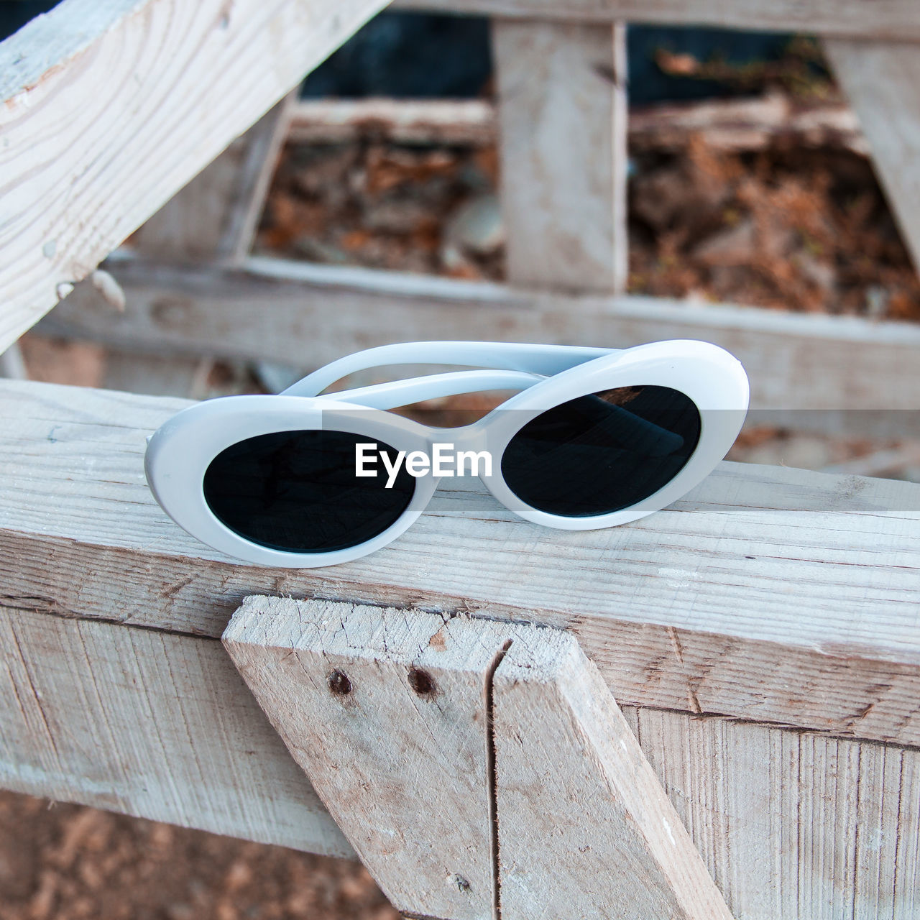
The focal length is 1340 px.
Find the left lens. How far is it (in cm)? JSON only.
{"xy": [304, 491], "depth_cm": 32.2}
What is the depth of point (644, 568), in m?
0.314
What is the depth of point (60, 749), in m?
0.361
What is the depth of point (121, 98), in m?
0.376
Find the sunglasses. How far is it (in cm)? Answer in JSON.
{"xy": [398, 465], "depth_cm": 31.9}
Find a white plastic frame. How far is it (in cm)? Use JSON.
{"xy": [490, 431], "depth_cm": 32.0}
